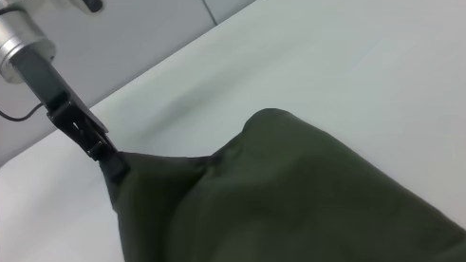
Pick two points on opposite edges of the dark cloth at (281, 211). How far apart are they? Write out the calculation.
Real size ≈ 26.1 cm
Edge pixels: (116, 211), (438, 211)
Size in pixels = 438 − 116 = 322 px
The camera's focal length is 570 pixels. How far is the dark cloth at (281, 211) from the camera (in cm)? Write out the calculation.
Distance from the camera = focal length × real size ÷ size in pixels = 570 × 26.1 ÷ 322 = 46.2 cm
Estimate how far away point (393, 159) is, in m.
0.47
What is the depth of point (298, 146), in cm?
51.9
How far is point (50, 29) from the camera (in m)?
0.81
